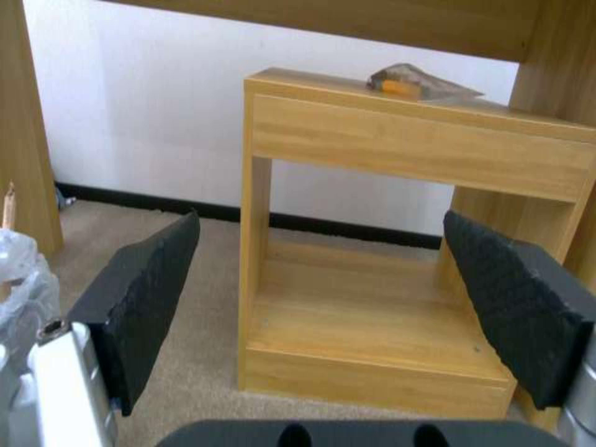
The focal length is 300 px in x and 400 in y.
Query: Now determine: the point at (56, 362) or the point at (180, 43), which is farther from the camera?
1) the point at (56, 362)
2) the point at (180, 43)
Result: 2
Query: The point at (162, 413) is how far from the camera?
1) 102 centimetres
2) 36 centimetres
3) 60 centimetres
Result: 3
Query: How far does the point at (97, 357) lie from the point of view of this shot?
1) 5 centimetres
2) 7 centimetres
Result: 2
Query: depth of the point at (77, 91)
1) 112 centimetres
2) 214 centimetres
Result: 1
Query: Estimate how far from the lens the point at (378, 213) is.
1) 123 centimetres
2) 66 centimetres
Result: 1
